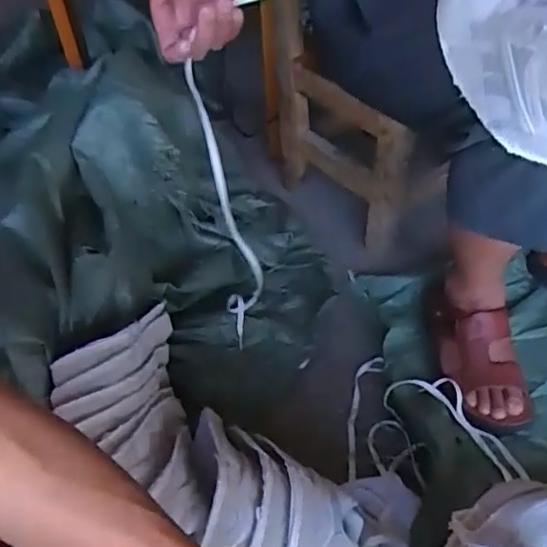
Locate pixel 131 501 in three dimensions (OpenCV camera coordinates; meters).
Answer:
(-0.076, 0.122, 0.300)

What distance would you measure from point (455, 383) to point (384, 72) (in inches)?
19.04

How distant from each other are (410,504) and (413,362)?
0.264m

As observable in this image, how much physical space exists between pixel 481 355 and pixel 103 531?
2.294 feet

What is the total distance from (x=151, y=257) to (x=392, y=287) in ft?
1.539

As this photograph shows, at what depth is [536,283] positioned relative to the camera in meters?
1.093

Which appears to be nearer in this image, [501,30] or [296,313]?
[501,30]

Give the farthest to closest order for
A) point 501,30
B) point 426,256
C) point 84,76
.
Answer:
point 84,76, point 426,256, point 501,30

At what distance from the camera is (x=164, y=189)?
1.168 m

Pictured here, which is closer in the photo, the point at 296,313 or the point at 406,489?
the point at 406,489

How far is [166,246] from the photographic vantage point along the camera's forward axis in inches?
46.52

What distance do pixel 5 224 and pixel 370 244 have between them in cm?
69.2

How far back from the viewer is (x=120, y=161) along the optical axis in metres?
1.155

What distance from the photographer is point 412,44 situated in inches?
33.05

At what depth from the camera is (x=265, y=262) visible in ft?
4.085

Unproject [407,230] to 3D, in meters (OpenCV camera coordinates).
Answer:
(0.261, -0.081, 1.161)

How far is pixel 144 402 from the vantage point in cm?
75.6

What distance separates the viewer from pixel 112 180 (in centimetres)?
116.4

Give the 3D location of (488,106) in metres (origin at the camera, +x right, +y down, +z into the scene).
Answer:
(0.196, -0.150, 0.558)

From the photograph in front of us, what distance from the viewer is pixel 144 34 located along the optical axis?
2288mm

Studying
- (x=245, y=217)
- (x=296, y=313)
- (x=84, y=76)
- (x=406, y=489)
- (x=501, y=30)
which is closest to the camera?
(x=501, y=30)

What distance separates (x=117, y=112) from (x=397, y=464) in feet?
2.721
